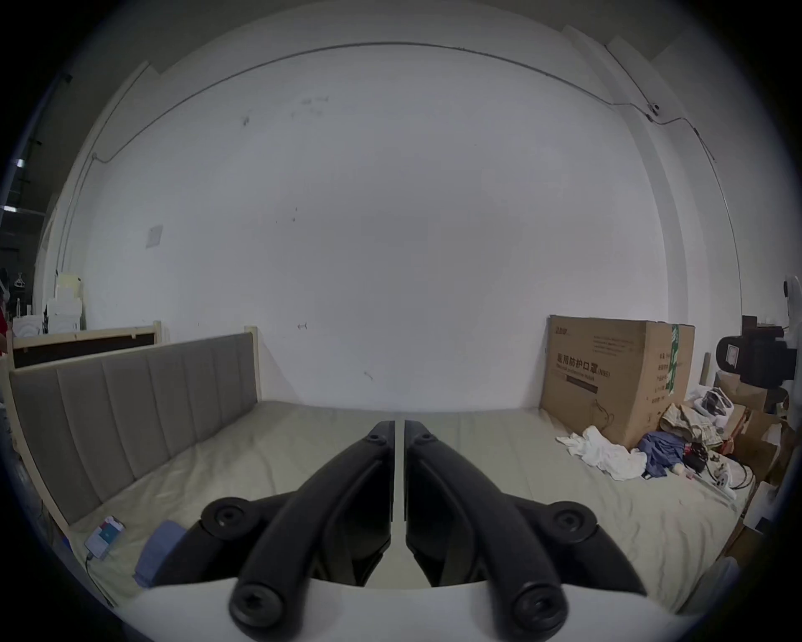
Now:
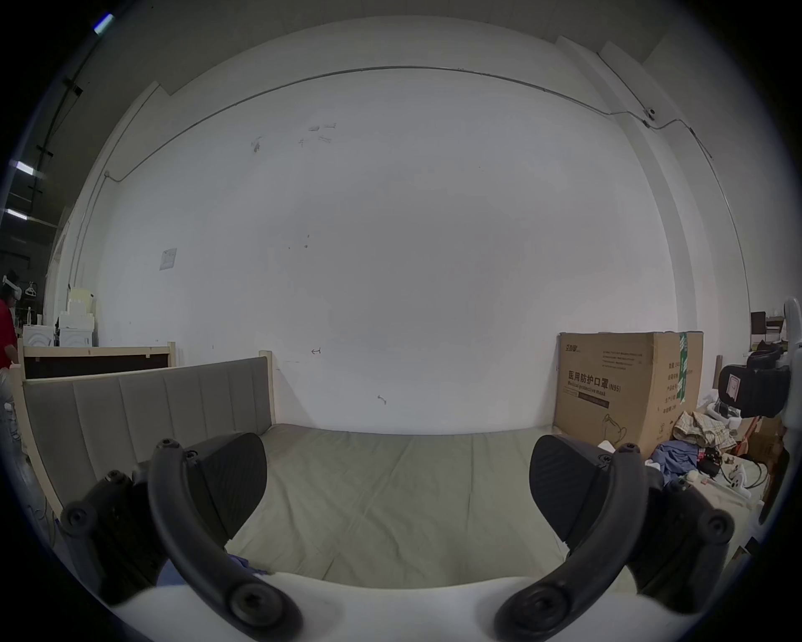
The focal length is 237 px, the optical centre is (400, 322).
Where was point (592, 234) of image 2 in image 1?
[587, 219]
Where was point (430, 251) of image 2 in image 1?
[420, 226]
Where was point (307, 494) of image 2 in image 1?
[292, 473]
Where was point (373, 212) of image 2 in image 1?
[363, 185]
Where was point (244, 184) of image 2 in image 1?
[232, 157]
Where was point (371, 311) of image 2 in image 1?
[359, 286]
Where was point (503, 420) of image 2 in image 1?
[490, 400]
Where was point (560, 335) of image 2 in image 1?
[550, 317]
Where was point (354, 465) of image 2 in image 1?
[339, 442]
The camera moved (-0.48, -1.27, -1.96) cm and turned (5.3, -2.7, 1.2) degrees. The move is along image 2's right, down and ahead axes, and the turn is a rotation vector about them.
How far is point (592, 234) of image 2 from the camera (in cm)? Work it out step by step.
Same point in image 1: (587, 219)
Lens distortion: too large to triangulate
Estimated depth ≈ 108.9 cm
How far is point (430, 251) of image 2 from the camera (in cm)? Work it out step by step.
Same point in image 1: (420, 226)
Lens distortion: small
Corrected for the turn = (420, 226) rotated by (-5.3, 2.7, -1.2) degrees = (429, 250)
Shift in x = 429 − 430 = -1 px, too small to triangulate
Estimated depth ≈ 113.7 cm
